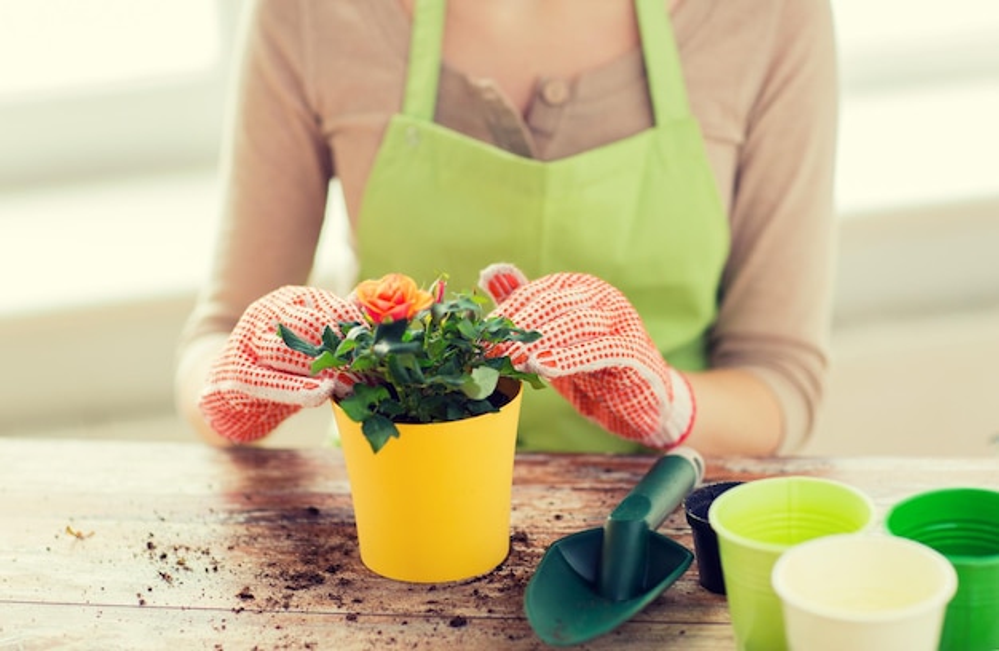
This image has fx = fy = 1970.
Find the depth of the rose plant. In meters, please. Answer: 1.2 m
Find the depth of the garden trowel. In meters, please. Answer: 1.2 m
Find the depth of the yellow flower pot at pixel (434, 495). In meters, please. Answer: 1.2 m
